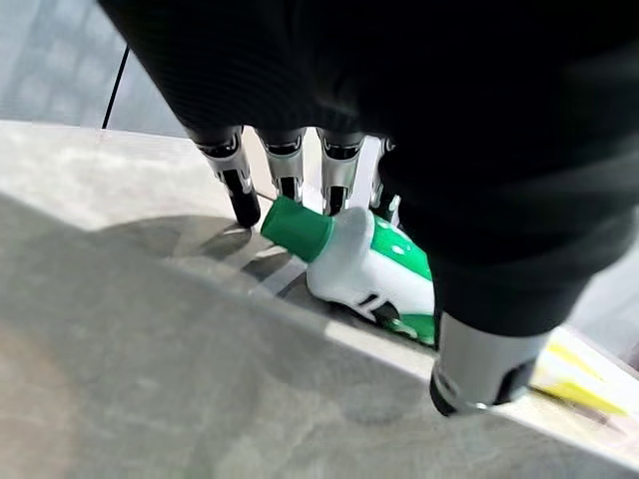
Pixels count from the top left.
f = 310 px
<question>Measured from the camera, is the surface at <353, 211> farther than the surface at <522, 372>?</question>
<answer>Yes</answer>
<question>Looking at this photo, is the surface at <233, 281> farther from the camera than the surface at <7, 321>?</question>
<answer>Yes</answer>
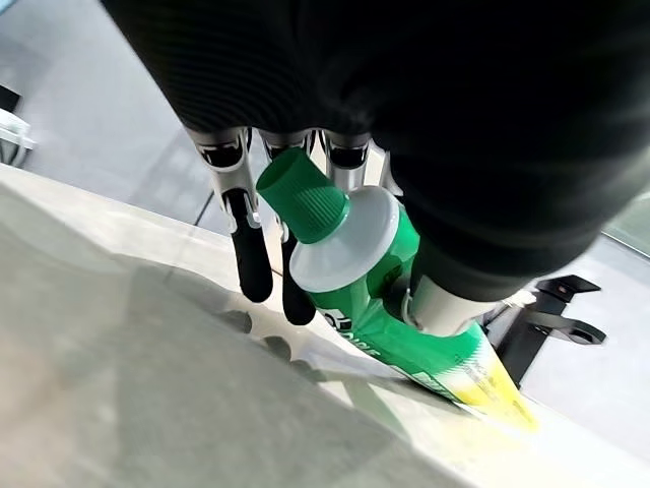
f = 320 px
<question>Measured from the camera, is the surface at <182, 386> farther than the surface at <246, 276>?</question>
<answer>No</answer>
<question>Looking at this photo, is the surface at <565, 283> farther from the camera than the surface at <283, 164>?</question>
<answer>Yes</answer>
